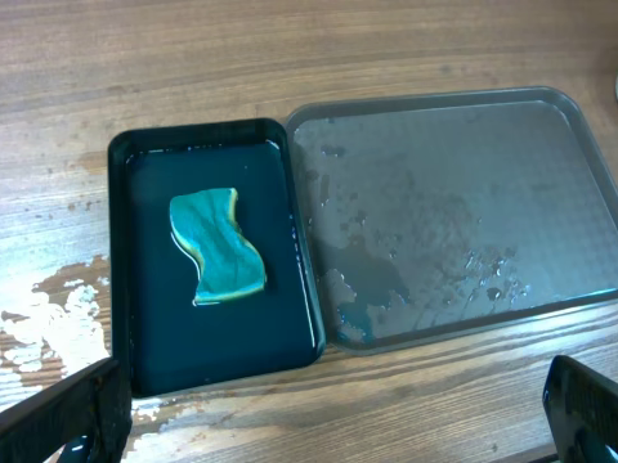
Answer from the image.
finger-to-green sponge gap ... 13.5 in.
